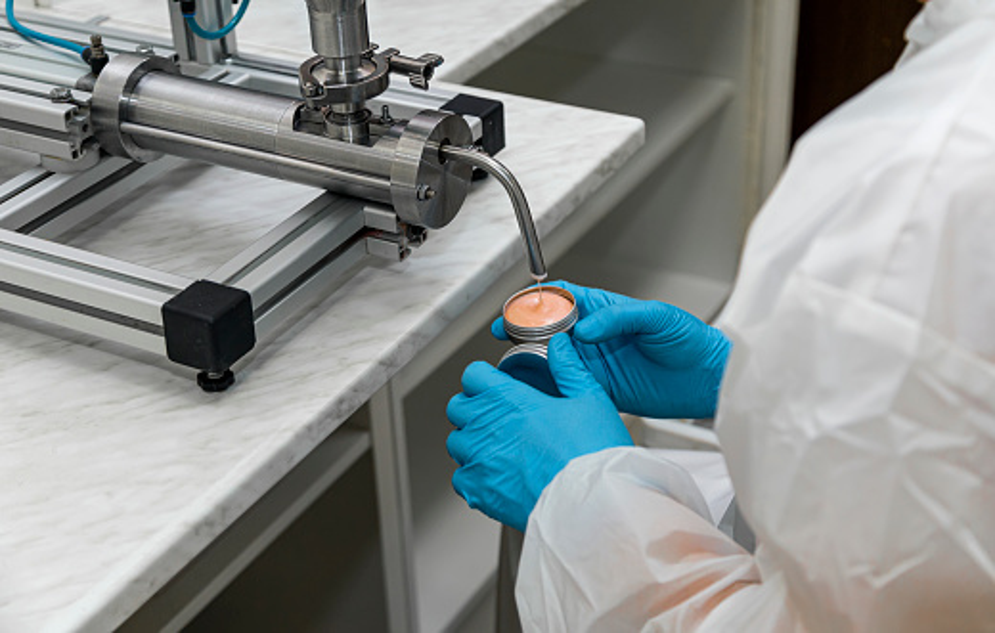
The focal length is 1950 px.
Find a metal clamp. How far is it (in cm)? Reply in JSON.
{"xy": [345, 90], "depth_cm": 150.2}
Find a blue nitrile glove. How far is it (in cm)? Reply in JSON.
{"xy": [647, 354], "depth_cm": 163.1}
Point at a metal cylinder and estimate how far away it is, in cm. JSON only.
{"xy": [276, 142], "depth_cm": 153.6}
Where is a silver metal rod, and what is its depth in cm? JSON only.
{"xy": [259, 161], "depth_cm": 155.7}
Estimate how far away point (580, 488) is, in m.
1.391
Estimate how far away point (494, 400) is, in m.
1.505
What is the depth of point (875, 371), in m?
1.147
